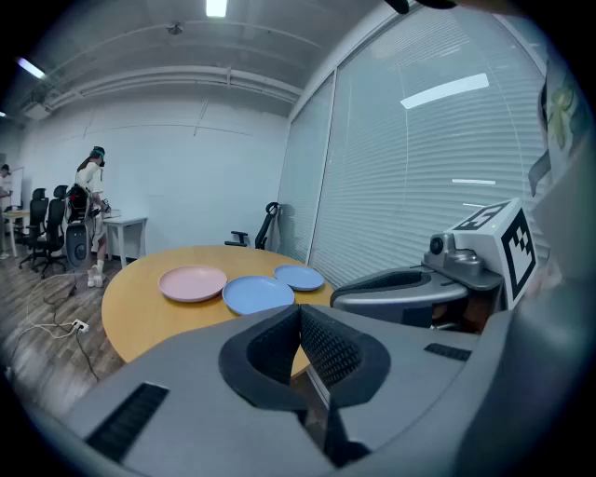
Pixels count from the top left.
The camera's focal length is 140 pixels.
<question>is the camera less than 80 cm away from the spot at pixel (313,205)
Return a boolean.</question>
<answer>False</answer>
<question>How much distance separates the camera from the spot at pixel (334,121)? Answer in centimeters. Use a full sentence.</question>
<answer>The spot at pixel (334,121) lies at roughly 80.2 cm from the camera.</answer>
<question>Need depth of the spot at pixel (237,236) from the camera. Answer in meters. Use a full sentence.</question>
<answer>The camera sees the spot at pixel (237,236) at a depth of 2.037 m.</answer>
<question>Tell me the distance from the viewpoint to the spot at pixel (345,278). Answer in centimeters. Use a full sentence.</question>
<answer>The spot at pixel (345,278) lies at roughly 67.3 cm from the camera.</answer>
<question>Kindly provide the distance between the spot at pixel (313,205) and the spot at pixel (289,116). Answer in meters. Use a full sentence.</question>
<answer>A string stretched from the spot at pixel (313,205) to the spot at pixel (289,116) would measure 1.969 m.</answer>
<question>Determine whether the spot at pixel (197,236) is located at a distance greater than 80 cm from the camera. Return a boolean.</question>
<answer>True</answer>
